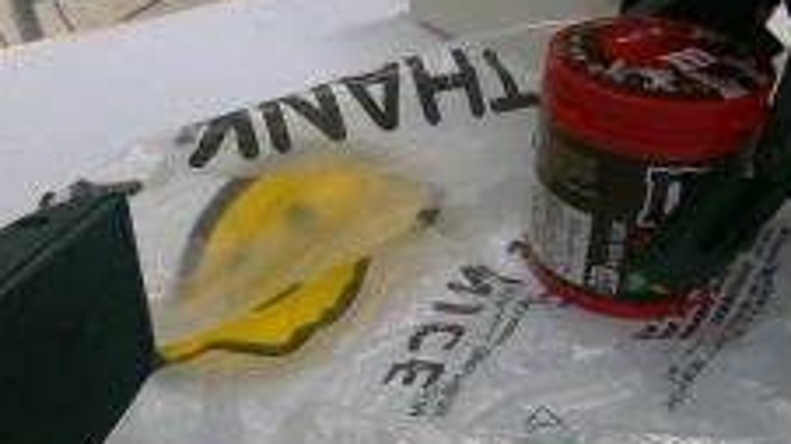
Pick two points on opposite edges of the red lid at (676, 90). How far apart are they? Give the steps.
Real size ≈ 5.7 cm
Opposite edges: (546, 65), (763, 108)
Size in the image = √((763 − 546)² + (108 − 65)²) = 221 px
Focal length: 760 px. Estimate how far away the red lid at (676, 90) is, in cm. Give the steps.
Distance from the camera = focal length × real size ÷ size in the image = 760 × 5.7 ÷ 221 = 19.6 cm
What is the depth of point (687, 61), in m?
0.20
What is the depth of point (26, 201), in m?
0.28
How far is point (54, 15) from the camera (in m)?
2.10
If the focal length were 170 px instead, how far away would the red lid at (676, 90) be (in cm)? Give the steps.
Distance from the camera = focal length × real size ÷ size in the image = 170 × 5.7 ÷ 221 = 4.4 cm
